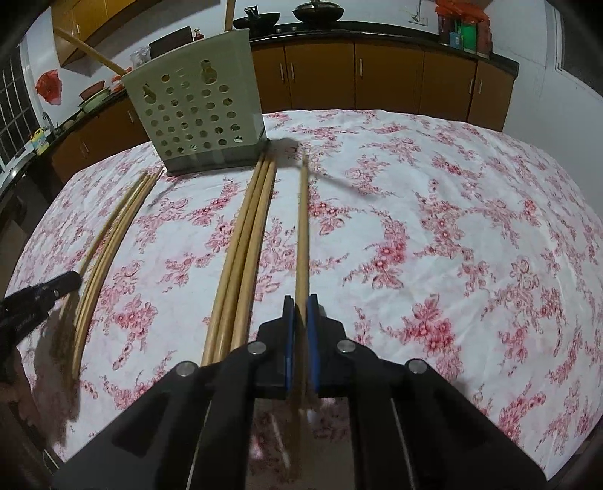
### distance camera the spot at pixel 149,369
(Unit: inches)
Around 4.4 inches

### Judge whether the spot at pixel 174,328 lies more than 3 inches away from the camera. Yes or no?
Yes

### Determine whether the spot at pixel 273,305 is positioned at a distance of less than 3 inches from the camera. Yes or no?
No

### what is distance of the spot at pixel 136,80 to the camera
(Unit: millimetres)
Around 138 millimetres

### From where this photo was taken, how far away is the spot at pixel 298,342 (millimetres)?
Around 116 millimetres

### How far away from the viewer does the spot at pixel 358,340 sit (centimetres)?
Around 11.7 centimetres

